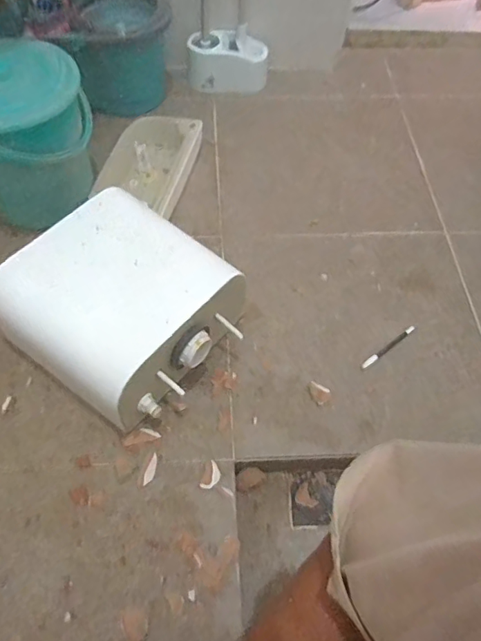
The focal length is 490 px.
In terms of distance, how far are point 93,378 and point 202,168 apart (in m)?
0.635

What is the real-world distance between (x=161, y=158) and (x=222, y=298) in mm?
412

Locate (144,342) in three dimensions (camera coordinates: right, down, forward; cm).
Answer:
(-15.0, 3.5, 75.0)

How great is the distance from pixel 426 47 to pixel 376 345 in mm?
928

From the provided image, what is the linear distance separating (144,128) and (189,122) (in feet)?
0.354

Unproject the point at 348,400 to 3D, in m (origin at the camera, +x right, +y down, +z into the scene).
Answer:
(0.192, 0.144, 0.867)

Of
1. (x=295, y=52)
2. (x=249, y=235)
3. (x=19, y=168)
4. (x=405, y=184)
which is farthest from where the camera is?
(x=295, y=52)

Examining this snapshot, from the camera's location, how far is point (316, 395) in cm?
87.1

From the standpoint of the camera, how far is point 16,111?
860mm

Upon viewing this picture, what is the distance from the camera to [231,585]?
0.698 metres

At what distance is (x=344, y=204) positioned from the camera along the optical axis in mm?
1165

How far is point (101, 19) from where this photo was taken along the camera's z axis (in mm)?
1239

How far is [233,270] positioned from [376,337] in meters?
0.318

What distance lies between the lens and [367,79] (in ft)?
4.543

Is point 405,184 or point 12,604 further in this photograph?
point 405,184

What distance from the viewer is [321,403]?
864 millimetres

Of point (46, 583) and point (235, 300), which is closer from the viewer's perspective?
point (46, 583)

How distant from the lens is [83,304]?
762mm

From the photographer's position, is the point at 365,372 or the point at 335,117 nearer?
the point at 365,372

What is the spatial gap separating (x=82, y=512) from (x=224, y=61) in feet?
3.729

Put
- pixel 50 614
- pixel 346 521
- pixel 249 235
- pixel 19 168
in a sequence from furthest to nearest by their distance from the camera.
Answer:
pixel 249 235 > pixel 19 168 > pixel 50 614 > pixel 346 521

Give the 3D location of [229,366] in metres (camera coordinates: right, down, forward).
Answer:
(-0.021, 0.087, 0.896)

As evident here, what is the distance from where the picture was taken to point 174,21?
125.7 cm
